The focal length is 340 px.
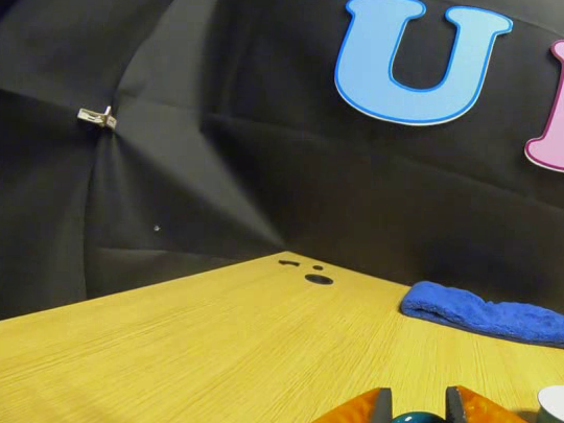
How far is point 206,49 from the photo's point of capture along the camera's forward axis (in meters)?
0.713

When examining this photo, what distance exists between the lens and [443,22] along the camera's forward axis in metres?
0.542

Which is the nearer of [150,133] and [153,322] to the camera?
[153,322]

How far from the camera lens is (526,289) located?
1.794 ft

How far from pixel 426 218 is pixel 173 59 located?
27.81 inches

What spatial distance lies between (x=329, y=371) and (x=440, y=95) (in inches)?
22.47

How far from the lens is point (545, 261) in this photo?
0.520 m

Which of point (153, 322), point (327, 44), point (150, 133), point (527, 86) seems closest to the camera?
point (153, 322)

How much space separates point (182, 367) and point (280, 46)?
0.697 m

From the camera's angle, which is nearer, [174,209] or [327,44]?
[327,44]

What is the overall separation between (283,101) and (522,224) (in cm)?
57.8

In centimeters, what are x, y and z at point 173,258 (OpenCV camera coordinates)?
(-27.2, 11.6, 78.6)

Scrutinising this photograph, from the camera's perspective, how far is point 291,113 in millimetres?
699

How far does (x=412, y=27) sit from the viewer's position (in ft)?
1.866

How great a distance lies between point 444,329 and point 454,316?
1.43 inches

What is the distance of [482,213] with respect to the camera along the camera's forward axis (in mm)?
575

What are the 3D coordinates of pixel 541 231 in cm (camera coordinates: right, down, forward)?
(50.0, 3.8, 51.9)

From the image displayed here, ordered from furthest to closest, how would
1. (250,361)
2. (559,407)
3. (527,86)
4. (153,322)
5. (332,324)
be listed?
1. (527,86)
2. (332,324)
3. (153,322)
4. (250,361)
5. (559,407)

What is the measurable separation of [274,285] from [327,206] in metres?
0.255

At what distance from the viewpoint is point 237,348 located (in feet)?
1.044

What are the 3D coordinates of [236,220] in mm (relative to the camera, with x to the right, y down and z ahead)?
(-111, 23, 807)

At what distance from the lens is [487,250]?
58.0 centimetres

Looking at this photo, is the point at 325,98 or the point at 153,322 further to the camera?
the point at 325,98
